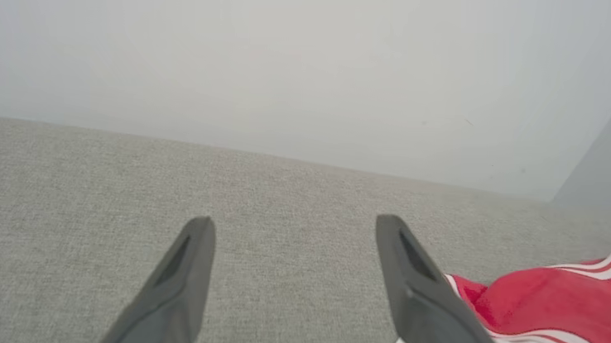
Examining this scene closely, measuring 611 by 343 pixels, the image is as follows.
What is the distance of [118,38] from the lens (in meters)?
0.47

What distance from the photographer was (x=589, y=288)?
0.23 m

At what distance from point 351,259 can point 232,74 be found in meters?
0.33

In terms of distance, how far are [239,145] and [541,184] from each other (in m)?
0.54

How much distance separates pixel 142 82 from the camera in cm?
50.6

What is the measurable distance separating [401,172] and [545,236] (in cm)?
30.7

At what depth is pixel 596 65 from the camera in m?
0.61

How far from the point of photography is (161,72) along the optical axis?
1.649 feet

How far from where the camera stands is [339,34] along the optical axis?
1.691ft

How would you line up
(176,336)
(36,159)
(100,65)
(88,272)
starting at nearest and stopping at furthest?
(176,336)
(88,272)
(36,159)
(100,65)

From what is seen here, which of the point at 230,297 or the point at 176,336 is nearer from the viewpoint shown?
the point at 176,336

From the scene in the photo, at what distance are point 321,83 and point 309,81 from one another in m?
0.02

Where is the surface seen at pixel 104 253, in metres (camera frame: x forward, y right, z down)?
(0.235, -0.116, 0.048)

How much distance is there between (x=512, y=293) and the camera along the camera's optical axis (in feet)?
0.80

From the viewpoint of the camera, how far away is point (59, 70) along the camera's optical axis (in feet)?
1.57

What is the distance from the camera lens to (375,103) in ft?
1.91

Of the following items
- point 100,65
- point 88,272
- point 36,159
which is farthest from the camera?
point 100,65

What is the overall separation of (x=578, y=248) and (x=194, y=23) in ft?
1.52

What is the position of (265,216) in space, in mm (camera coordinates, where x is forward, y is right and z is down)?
(296, -29, 33)

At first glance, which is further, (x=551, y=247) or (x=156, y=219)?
(x=551, y=247)

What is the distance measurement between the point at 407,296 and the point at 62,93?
1.776 ft

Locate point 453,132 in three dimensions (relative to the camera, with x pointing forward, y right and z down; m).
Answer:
(0.638, 0.230, -0.060)

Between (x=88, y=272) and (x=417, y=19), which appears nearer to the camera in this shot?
(x=88, y=272)
